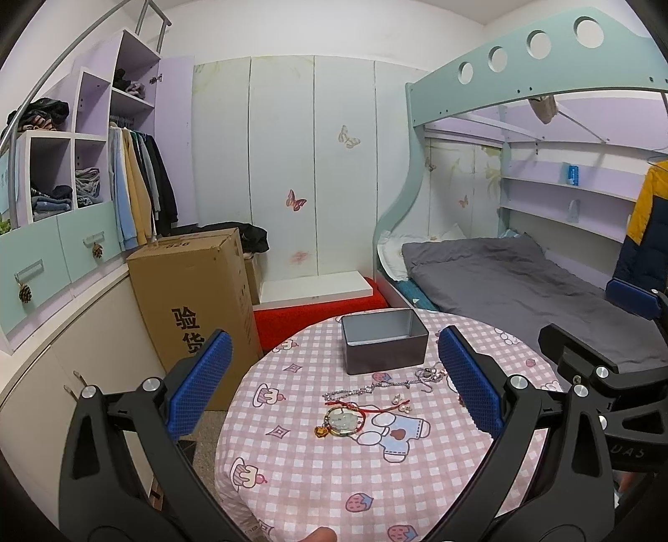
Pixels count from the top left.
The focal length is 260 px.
Measure the round counter at (292,471) to the grey tin box at (384,348), straight line. In meters, please. 0.24
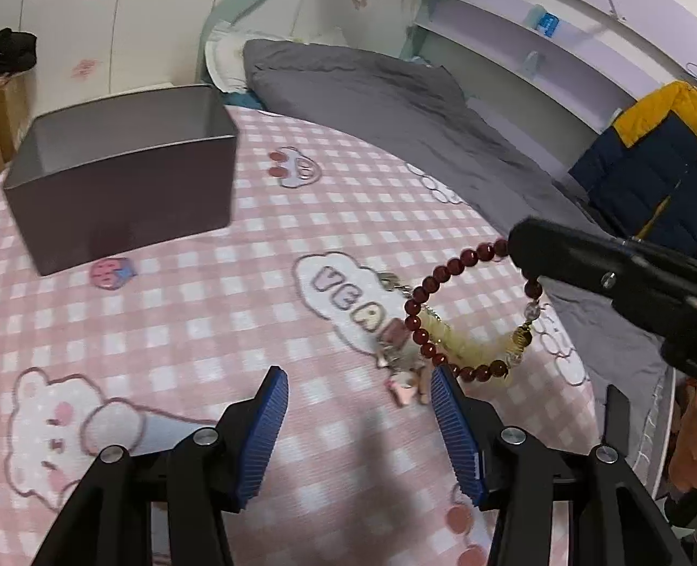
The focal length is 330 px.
Measure the grey duvet at (411,100) to the open grey box at (124,170), straight line. In meters, please. 1.24
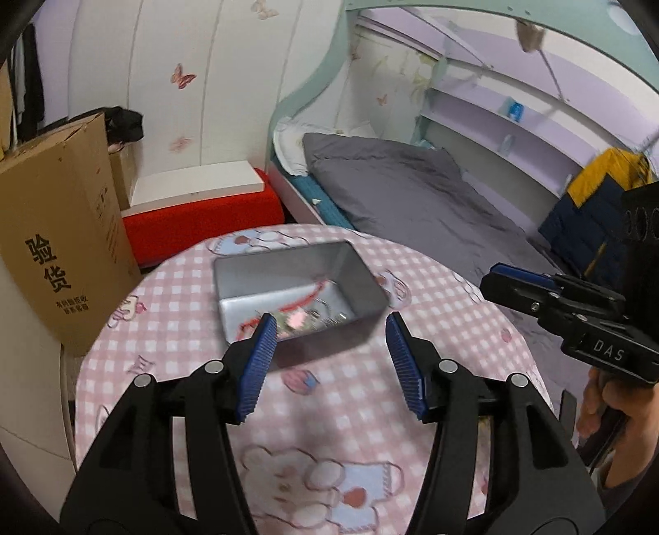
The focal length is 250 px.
Measure the grey metal box at (363,284) to the pink checked cloth at (330,420), straight line. In meters, please. 0.14
